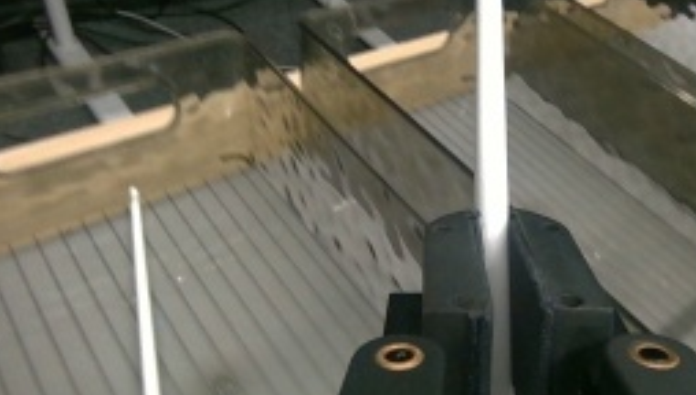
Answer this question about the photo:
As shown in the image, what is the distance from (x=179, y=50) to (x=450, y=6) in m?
0.174

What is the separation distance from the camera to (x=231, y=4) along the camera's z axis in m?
1.828

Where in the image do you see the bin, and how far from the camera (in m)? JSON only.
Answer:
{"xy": [61, 124], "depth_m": 0.291}

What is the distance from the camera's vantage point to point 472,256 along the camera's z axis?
90mm

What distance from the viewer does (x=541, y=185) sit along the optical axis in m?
0.350

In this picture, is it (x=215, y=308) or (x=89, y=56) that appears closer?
(x=215, y=308)

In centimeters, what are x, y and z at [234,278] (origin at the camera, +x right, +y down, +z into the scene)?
(-5.1, 3.8, 28.6)

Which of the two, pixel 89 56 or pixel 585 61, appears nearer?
pixel 585 61

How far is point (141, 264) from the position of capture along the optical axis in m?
0.285

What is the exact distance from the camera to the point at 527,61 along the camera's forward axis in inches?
15.49

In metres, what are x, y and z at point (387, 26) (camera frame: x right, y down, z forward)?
(0.025, -0.101, 0.354)

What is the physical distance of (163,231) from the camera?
0.303 meters

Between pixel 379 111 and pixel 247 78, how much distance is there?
0.240 ft

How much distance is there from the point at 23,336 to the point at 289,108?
0.474 ft

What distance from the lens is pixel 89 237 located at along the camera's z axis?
11.69 inches

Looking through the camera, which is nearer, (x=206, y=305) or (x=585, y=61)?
(x=206, y=305)

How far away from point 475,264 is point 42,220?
0.858ft

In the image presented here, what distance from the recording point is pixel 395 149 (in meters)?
0.280
